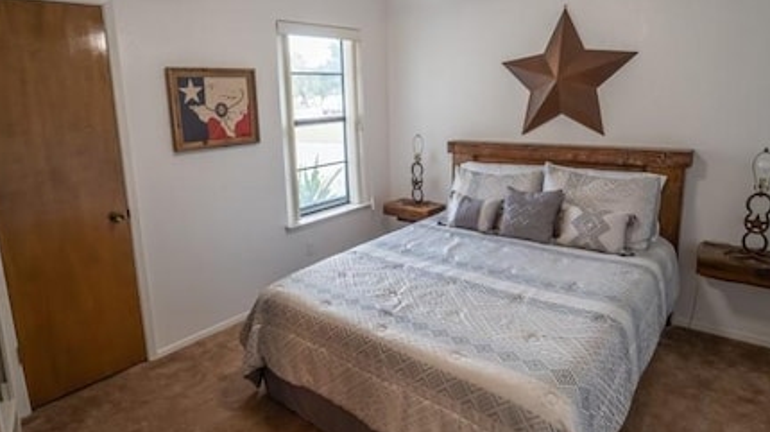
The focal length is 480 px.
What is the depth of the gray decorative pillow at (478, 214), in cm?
321.5
